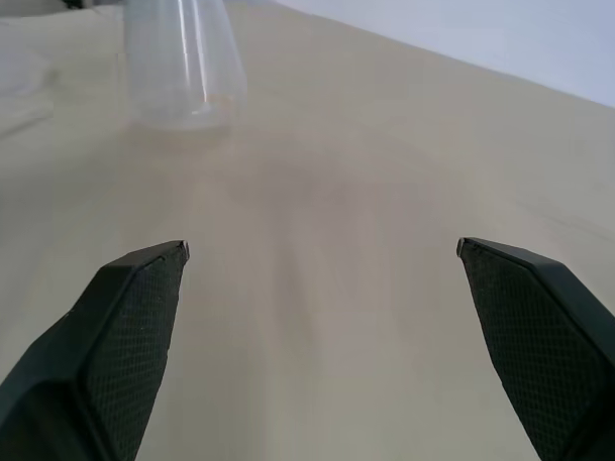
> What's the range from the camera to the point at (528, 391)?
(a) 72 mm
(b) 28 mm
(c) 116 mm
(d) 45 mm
(a)
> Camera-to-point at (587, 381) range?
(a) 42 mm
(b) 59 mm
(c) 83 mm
(b)
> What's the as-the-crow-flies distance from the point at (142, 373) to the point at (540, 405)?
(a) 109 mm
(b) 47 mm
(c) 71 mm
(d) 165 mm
(c)
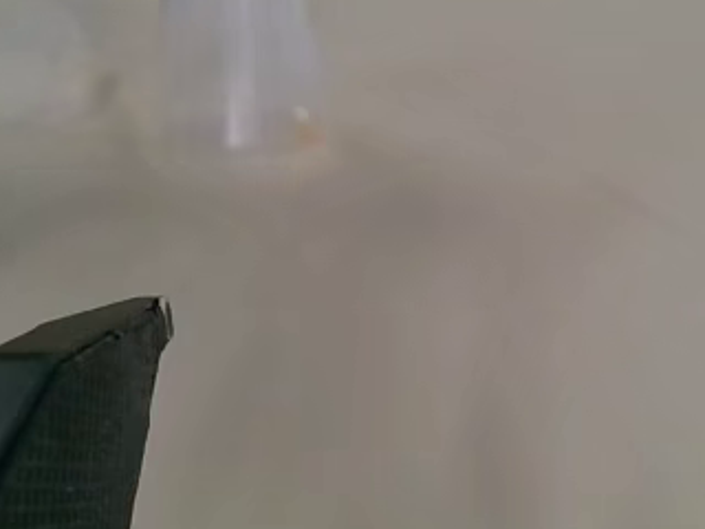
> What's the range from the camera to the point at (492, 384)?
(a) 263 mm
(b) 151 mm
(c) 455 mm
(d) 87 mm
(a)
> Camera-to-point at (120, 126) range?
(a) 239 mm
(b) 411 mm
(b)
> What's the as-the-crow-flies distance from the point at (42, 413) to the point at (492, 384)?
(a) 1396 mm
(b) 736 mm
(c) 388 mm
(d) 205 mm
(d)
